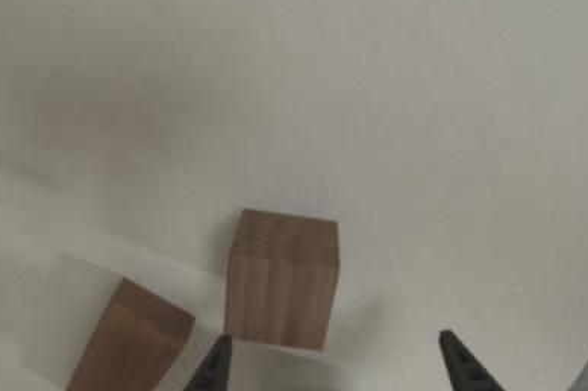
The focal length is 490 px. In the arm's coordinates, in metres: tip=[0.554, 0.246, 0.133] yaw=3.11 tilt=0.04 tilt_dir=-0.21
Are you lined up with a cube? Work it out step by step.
Cube: at (282, 279)
Going straight down, the gripper lands at: (334, 263)
Offset right in the image ≈ -0.018 m
Offset up in the image ≈ 0.016 m, ignoring height (the point only appears below the landing spot because of the viewpoint)
Image right, in the arm's axes = (cos(yaw), sin(yaw)) = (cos(3.11), sin(3.11)) = (-1.000, 0.032)
Image up, in the arm's axes = (-sin(yaw), cos(yaw)) = (-0.032, -1.000)
Move = offset right × image right + offset up × image up = -0.018 × (-1.000, 0.032) + 0.016 × (-0.032, -1.000) = (0.017, -0.017) m
New position = tip + move = (0.554, 0.246) + (0.017, -0.017) = (0.571, 0.229) m
Length of the move = √(0.017² + (-0.017)²) = 0.024 m
Lined up (within 0.02 m)? 0.024 ≥ 0.02, so no
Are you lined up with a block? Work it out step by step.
Block: at (126, 358)
Going straight down, the gripper lands at: (334, 263)
Offset right in the image ≈ -0.087 m
Offset up in the image ≈ -0.039 m
Image right, in the arm's axes = (cos(yaw), sin(yaw)) = (cos(3.11), sin(3.11)) = (-1.000, 0.032)
Image up, in the arm's axes = (-sin(yaw), cos(yaw)) = (-0.032, -1.000)
Move = offset right × image right + offset up × image up = -0.087 × (-1.000, 0.032) + (-0.039) × (-0.032, -1.000) = (0.088, 0.036) m
New position = tip + move = (0.554, 0.246) + (0.088, 0.036) = (0.642, 0.282) m
Length of the move = √(0.088² + 0.036²) = 0.095 m
Lined up (within 0.02 m)? 0.095 ≥ 0.02, so no
